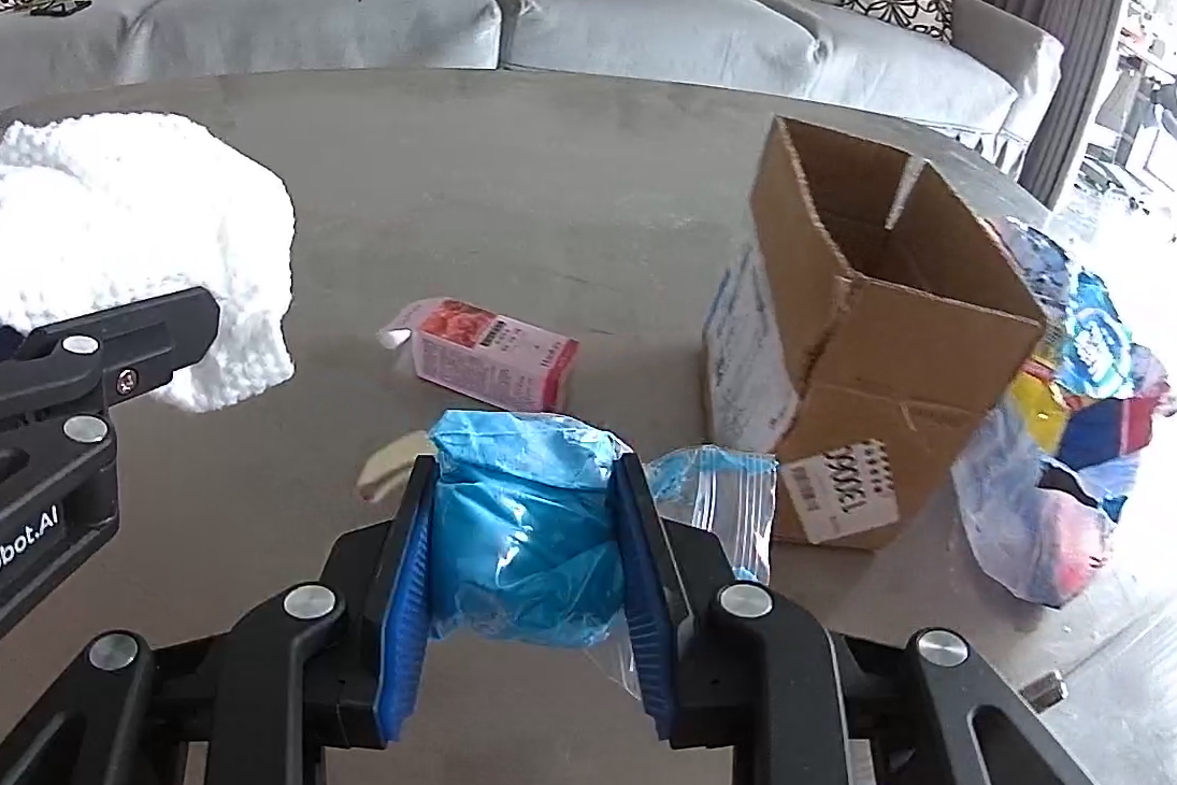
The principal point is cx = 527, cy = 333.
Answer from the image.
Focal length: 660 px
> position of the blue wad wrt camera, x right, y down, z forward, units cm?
(-0.2, 3.2, 10.0)
